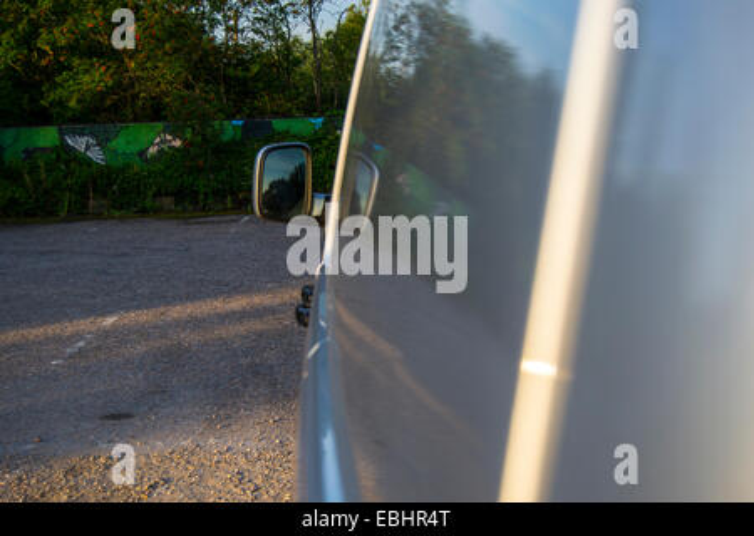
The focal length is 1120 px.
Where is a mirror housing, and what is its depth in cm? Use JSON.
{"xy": [282, 181], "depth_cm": 257.6}
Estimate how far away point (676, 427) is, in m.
1.15
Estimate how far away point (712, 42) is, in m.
1.17
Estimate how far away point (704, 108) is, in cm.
116.6
